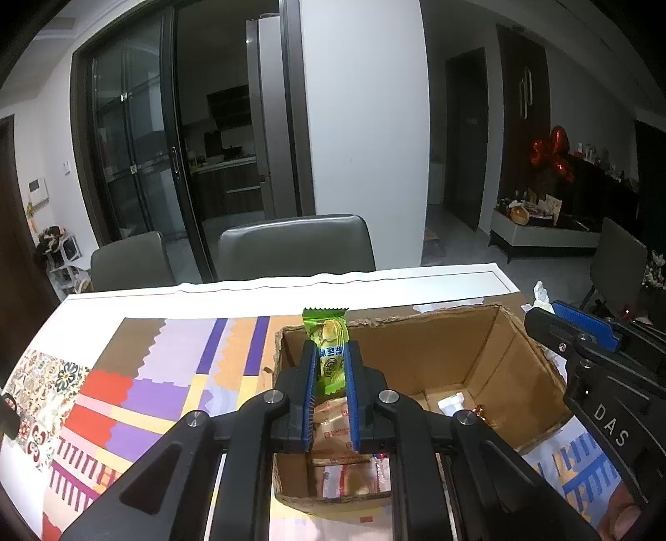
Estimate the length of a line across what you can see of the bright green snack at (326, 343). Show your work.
Actual size ~ 4.2 cm
Endpoints: (323, 309), (331, 393)
Apparent size = sqrt((331 - 323)**2 + (393 - 309)**2) = 84 px
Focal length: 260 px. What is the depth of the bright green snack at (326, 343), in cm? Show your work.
Depth = focal length * actual size / apparent size = 260 * 4.2 / 84 = 13.0 cm
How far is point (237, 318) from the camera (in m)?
0.477
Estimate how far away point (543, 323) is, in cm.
10.4
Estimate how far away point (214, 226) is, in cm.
288.9
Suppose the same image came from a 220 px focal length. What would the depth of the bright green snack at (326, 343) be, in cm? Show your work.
Depth = focal length * actual size / apparent size = 220 * 4.2 / 84 = 11.0 cm
